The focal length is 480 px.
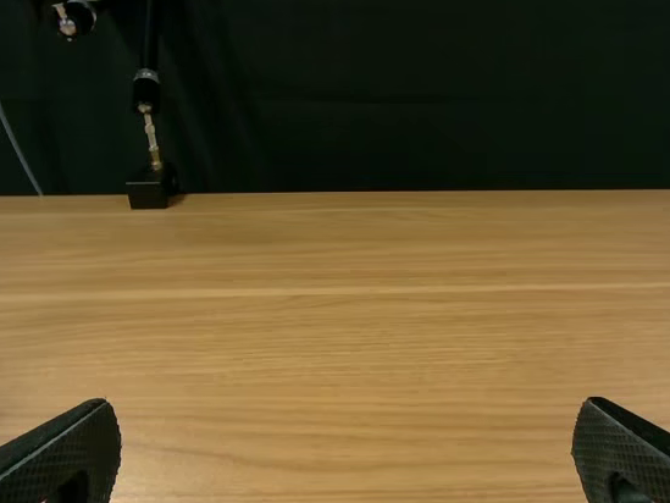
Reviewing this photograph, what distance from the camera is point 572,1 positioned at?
630 millimetres

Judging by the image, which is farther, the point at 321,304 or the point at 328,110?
the point at 328,110

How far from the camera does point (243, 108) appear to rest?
0.718 m

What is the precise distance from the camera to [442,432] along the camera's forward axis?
0.941ft

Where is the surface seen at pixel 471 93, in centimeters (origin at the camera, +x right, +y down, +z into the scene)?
(20.1, -23.3, 69.1)

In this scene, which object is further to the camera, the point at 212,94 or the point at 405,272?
the point at 212,94

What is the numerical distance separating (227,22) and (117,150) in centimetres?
24.9

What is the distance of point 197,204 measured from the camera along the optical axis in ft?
1.961

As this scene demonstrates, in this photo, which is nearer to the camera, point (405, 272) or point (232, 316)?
point (232, 316)

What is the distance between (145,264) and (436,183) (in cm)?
47.1

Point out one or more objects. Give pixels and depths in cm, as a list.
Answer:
- dark cloth (447, 78): 68.4 cm

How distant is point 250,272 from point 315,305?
3.26 inches

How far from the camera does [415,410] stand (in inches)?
11.88

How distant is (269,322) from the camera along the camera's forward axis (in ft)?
1.264

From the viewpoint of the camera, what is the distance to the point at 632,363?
0.337 metres

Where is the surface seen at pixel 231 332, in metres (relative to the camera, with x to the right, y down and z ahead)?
(-0.082, 0.064, 0.375)

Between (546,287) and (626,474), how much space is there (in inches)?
14.83

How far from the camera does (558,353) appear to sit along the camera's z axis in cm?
34.7
